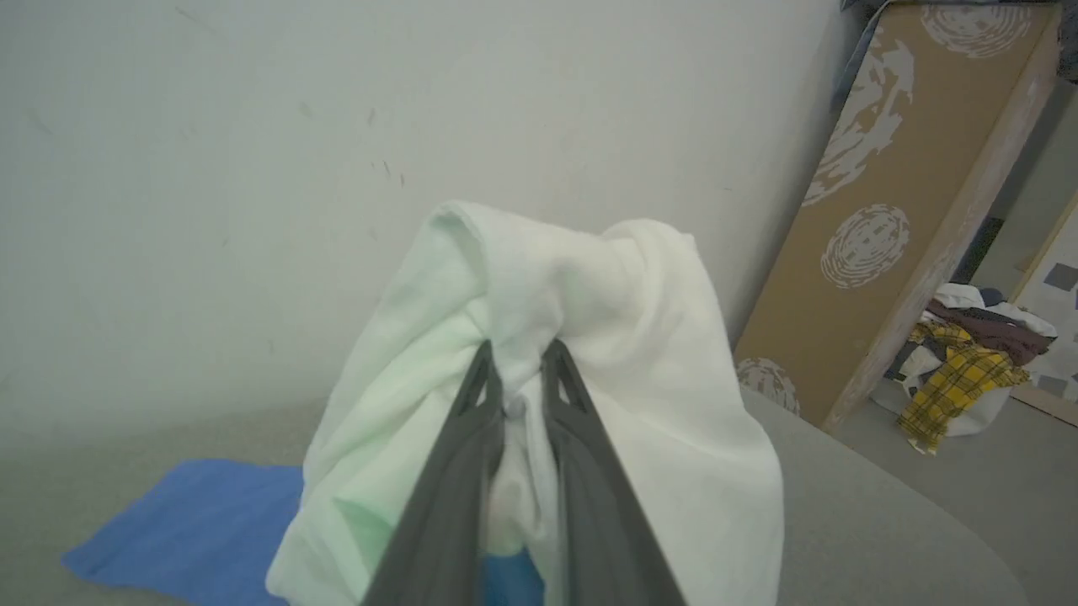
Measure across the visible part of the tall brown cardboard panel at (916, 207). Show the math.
True size: about 35.1 cm
Endpoints: (816, 166), (977, 232)
Size in the image = sqrt((977 - 816)^2 + (232 - 166)^2) = 174 px
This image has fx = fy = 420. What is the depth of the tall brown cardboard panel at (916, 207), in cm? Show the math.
Distance = focal length * true size / size in the image = 420 * 35.1 / 174 = 84.7 cm
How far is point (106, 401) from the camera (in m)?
0.403
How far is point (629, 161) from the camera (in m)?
0.644
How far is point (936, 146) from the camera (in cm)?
73.8
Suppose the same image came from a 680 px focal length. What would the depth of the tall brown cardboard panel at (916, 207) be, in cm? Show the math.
Distance = focal length * true size / size in the image = 680 * 35.1 / 174 = 137.2 cm
